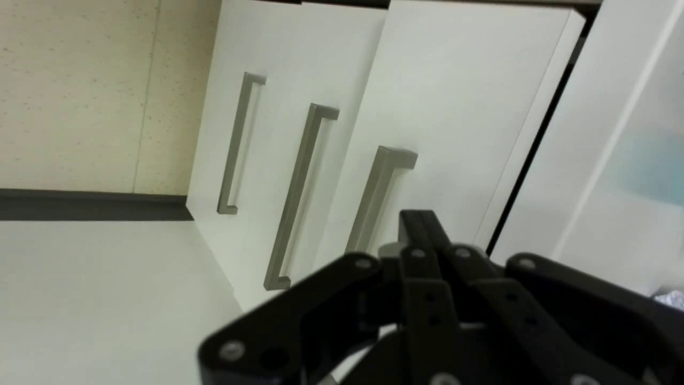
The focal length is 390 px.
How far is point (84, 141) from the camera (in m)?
0.844
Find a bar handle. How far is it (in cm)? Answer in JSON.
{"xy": [321, 113], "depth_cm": 44.3}
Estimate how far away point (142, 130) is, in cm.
89.8
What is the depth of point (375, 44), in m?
0.403
